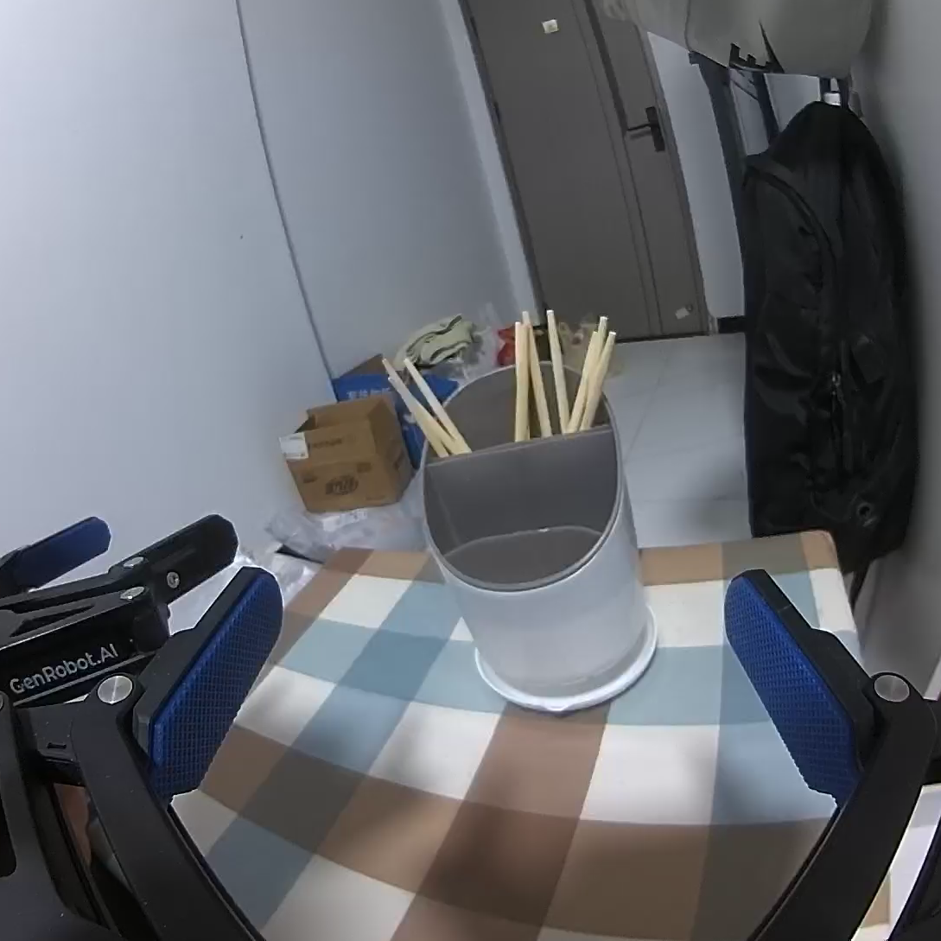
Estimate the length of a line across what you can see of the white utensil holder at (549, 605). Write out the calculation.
Real size ~ 10.1 cm
Edges: (435, 560), (632, 521)
Size in the image = sqrt((632 - 435)**2 + (560 - 521)**2) = 201 px
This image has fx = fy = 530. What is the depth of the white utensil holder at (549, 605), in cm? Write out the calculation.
Depth = focal length * real size / size in the image = 530 * 10.1 / 201 = 26.6 cm
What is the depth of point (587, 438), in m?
0.281
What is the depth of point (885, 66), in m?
0.260
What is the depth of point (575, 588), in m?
0.242
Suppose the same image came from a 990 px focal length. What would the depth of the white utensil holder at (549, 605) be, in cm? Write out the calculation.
Depth = focal length * real size / size in the image = 990 * 10.1 / 201 = 49.7 cm
